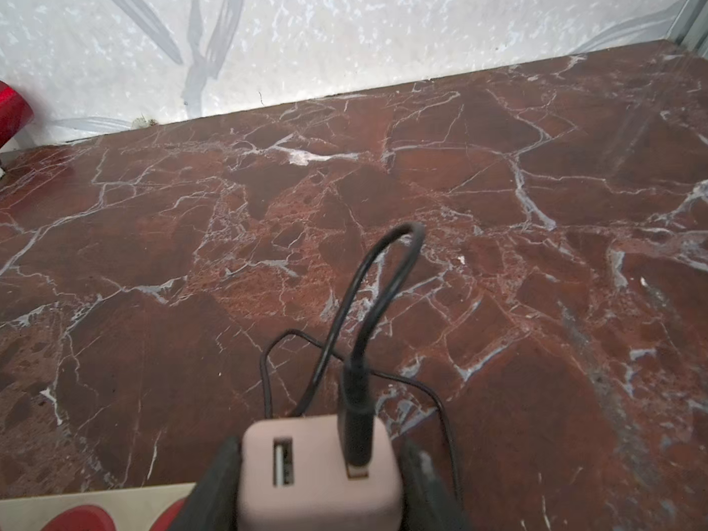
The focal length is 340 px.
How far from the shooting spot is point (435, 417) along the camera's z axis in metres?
0.176

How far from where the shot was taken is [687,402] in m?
0.183

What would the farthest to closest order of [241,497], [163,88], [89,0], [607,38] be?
[607,38]
[163,88]
[89,0]
[241,497]

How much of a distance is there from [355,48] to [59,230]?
1.139 ft

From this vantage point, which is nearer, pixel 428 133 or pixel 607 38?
pixel 428 133

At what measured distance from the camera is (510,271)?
0.755 feet

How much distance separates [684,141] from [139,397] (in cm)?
44.2

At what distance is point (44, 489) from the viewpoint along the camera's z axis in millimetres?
150

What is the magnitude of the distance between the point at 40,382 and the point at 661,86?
565mm

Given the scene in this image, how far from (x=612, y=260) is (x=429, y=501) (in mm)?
224

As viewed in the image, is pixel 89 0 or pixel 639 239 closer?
pixel 639 239

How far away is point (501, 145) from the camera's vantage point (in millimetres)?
313

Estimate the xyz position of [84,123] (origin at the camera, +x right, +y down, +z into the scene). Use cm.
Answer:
(-31.9, -15.6, 36.4)

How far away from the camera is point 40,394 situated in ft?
0.581

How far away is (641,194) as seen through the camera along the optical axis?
0.893ft

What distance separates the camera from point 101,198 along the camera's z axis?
0.279 m

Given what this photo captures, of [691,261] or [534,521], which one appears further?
[691,261]

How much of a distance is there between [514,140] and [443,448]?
257 millimetres

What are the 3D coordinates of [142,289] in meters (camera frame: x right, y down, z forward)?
(-0.147, 0.016, 0.221)

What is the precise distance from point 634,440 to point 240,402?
189 millimetres

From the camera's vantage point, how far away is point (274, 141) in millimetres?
324

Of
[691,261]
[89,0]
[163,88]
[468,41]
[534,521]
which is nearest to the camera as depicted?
[534,521]

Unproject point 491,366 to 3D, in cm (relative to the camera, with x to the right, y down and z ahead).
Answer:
(7.2, 5.0, 19.2)
